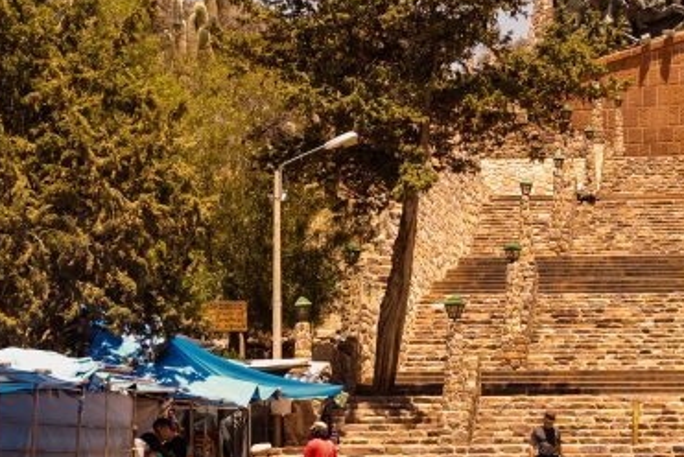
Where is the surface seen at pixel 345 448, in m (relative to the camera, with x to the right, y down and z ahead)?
(0.05, 2.95, 32.46)

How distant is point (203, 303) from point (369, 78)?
6634 millimetres

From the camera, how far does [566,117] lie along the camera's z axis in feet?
133

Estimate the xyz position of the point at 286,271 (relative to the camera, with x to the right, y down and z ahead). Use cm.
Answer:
(-117, 91, 5105)

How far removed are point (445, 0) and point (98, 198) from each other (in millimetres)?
9212

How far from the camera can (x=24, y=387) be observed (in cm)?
2155

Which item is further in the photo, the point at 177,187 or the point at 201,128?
the point at 201,128

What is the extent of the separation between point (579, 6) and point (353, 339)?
129ft

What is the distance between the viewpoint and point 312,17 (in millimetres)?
38285

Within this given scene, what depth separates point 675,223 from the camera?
169ft

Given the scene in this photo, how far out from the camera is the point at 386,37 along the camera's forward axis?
3855 centimetres

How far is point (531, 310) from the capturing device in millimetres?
42542

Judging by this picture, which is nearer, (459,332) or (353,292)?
(459,332)

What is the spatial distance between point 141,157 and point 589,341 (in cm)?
1157

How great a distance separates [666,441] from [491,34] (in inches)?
351

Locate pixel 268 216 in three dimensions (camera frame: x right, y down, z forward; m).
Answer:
(-1.54, -0.25, 50.61)

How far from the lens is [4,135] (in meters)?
31.3

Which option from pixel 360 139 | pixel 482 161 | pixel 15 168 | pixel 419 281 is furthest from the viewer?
pixel 482 161

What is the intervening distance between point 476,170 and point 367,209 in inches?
75.2

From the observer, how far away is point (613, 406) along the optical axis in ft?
114

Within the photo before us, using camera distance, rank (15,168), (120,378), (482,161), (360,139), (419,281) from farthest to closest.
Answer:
(482,161)
(419,281)
(360,139)
(15,168)
(120,378)

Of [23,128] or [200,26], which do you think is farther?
[200,26]

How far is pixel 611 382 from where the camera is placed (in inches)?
1483
